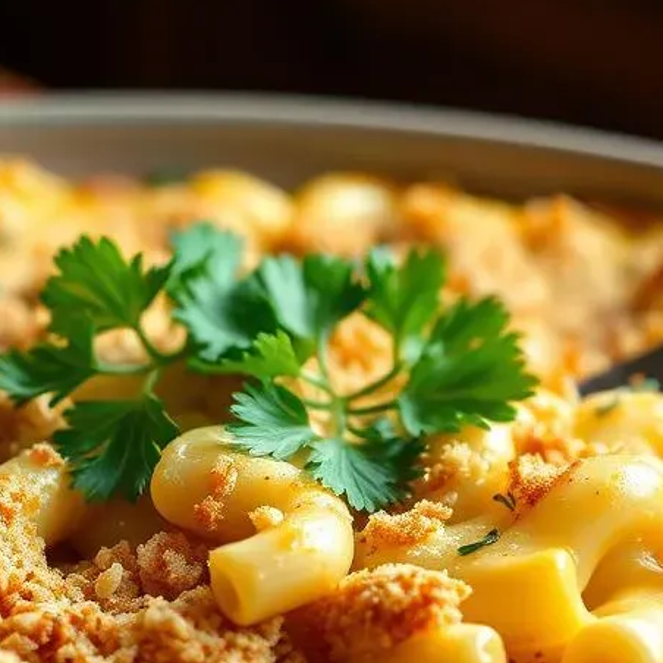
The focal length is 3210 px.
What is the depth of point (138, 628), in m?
0.450
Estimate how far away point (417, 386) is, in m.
0.495
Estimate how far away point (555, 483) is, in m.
0.473
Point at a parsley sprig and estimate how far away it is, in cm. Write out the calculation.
Pixel: (267, 360)
Edge pixels: (2, 355), (534, 377)
Size in the image = sqrt((534 - 2)^2 + (377 - 355)^2) = 532 px
Real size: about 8.4 cm
Distance = focal length * real size / size in the image = 3210 * 8.4 / 532 = 50.7 cm
